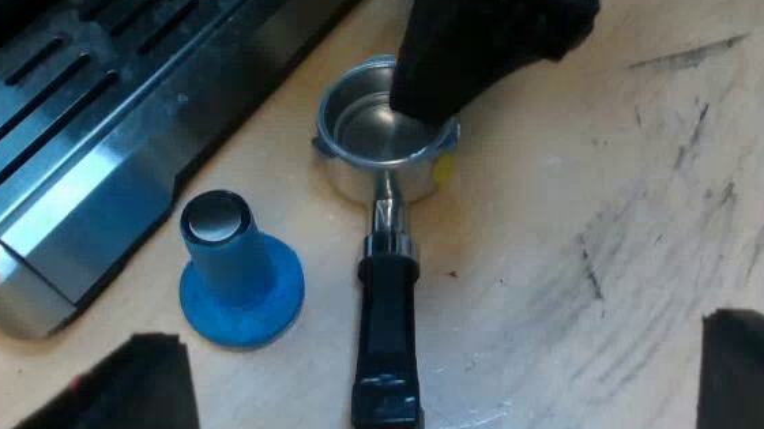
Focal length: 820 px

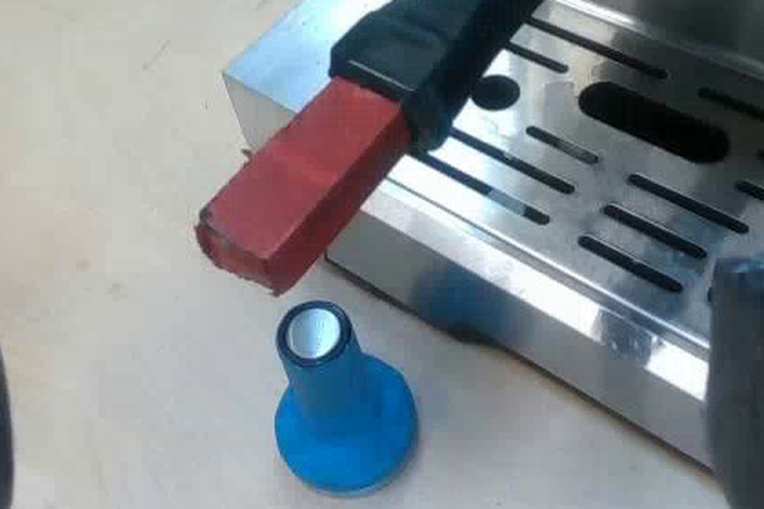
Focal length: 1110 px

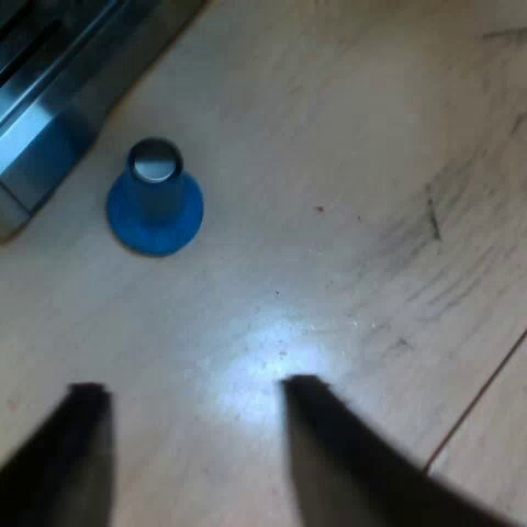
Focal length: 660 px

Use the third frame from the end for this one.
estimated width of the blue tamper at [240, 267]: 4.8 cm
